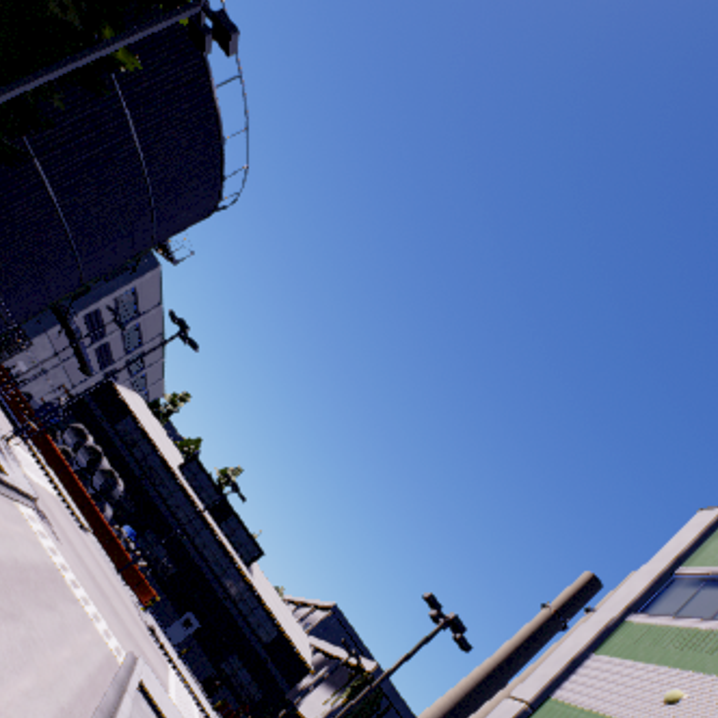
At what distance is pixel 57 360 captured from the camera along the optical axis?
55127 mm

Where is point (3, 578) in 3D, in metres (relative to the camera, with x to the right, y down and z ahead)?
(-7.58, 4.63, 13.84)

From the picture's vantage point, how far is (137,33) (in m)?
14.2

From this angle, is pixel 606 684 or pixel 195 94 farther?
pixel 195 94

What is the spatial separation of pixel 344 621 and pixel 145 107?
67.1 metres

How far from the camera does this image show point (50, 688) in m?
12.0

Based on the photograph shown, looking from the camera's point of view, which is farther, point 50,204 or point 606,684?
point 50,204

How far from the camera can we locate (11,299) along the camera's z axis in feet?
73.6

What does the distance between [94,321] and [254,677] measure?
103 ft

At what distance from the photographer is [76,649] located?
16.5 metres

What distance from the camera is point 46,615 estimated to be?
15655mm

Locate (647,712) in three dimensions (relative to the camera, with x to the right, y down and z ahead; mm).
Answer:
(5271, 6592, 13445)

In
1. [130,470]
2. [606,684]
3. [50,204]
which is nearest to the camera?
[606,684]

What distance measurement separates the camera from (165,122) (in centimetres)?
2157

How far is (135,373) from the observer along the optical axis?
73144 mm

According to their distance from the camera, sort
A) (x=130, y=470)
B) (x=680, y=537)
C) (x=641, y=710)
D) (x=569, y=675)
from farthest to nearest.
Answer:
(x=130, y=470)
(x=680, y=537)
(x=569, y=675)
(x=641, y=710)

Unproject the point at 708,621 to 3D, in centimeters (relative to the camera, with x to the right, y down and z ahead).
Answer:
(706, 541, 1501)

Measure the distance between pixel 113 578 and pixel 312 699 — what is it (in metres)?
21.0

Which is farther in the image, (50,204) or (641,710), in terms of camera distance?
(50,204)

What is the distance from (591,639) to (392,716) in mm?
35861

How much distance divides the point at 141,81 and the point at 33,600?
48.8 feet

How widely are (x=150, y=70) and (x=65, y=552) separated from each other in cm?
1865

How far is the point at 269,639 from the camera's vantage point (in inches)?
2191
